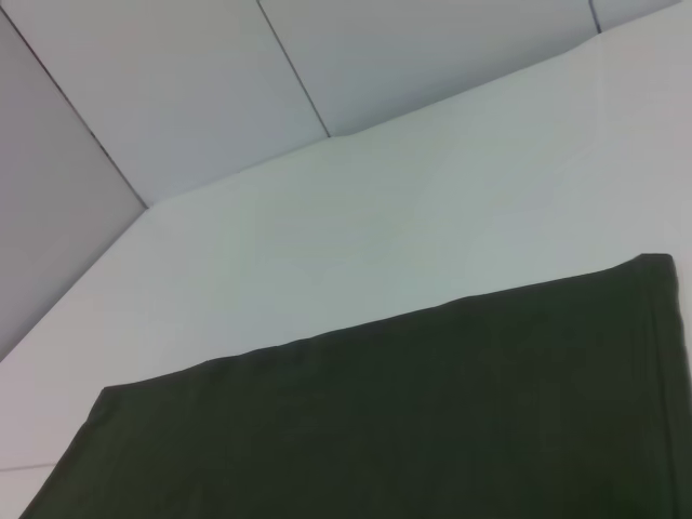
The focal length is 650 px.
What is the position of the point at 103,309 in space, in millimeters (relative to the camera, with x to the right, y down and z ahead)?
(-326, 63, 863)

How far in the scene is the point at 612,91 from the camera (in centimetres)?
65.6

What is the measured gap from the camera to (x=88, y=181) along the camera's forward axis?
3.572 feet

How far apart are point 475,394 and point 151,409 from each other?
0.313 metres

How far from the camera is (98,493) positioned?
512 millimetres

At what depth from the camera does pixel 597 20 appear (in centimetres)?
78.4

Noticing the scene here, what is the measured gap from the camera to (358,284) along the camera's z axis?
1.915 feet

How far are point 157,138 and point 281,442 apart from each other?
76.0 cm

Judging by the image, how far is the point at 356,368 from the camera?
481mm

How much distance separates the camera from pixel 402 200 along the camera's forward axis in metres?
0.686

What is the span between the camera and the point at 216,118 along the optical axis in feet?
3.368

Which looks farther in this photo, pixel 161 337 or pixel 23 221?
pixel 23 221

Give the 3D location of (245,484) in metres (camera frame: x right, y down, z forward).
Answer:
(-0.070, 0.148, 0.435)

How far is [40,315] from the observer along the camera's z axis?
0.975 m

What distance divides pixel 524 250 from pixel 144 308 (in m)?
0.485

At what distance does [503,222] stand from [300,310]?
19.7 centimetres

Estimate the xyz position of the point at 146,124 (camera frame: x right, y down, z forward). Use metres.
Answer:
(-0.334, -0.222, 1.069)

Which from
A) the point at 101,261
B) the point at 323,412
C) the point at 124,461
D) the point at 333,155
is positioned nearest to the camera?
the point at 323,412

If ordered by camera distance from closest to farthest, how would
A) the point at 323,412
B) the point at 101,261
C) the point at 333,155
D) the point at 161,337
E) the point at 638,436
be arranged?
the point at 638,436 < the point at 323,412 < the point at 161,337 < the point at 333,155 < the point at 101,261

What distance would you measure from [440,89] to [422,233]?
350 millimetres

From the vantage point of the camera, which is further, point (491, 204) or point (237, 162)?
point (237, 162)

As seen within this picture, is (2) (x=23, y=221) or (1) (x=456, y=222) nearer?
(1) (x=456, y=222)

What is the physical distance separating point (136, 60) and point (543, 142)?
0.654 metres
